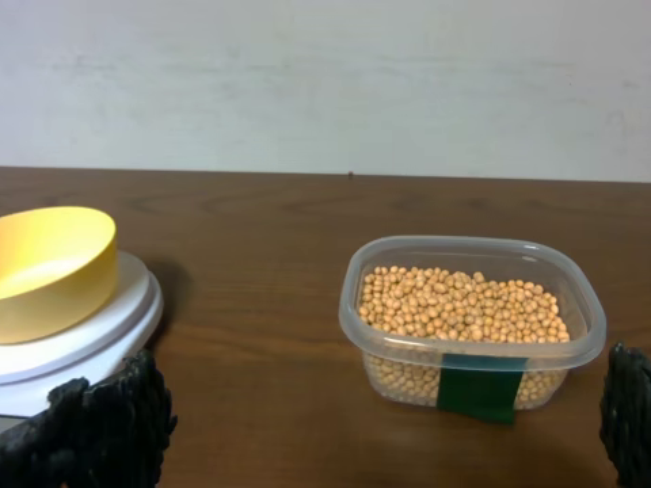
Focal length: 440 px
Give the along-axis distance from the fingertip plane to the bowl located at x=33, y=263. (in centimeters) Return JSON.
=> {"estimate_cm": 22.5}
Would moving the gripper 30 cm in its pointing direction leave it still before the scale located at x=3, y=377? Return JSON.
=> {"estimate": false}
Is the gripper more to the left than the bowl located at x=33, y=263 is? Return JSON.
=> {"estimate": false}
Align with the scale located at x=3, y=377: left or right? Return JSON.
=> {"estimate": "left"}
